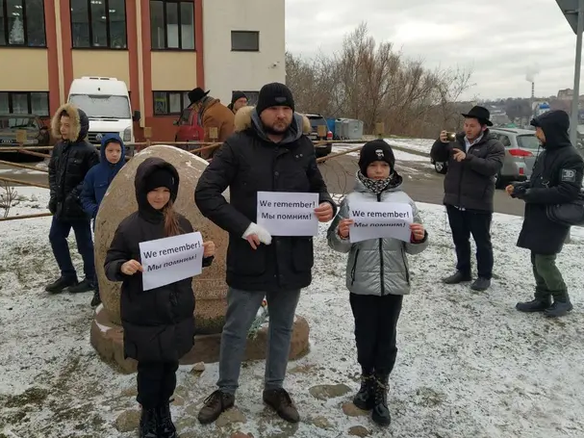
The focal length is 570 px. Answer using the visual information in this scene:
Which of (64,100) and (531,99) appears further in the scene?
(531,99)

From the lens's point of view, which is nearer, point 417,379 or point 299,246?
point 299,246

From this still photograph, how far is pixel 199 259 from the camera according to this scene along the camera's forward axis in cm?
309

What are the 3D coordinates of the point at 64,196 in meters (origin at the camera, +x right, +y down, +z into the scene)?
(-2.12, -0.21, 5.32)

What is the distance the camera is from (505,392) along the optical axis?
12.3 feet

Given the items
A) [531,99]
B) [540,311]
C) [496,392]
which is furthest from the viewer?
[531,99]

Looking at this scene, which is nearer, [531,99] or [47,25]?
[47,25]

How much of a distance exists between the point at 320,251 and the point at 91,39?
20150 millimetres

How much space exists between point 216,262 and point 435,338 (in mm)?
1889

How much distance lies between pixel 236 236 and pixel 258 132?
588 mm

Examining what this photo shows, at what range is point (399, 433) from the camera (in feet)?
10.7

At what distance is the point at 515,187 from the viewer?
5.29 m

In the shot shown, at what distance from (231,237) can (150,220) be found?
1.54 ft

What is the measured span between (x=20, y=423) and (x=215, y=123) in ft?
15.3

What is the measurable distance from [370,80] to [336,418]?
38558mm

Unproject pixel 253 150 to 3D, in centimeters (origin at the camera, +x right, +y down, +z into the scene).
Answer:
(-21, -38, 315)

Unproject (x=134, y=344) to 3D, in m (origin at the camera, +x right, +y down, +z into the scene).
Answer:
(-0.81, 0.65, 2.93)

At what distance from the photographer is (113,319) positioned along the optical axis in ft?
13.9

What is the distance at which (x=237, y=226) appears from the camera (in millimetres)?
3032

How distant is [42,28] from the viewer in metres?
23.2

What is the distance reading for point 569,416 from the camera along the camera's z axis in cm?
350

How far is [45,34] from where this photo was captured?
23072 millimetres

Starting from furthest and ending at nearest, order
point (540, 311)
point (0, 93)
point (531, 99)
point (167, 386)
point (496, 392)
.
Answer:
point (531, 99) → point (0, 93) → point (540, 311) → point (496, 392) → point (167, 386)
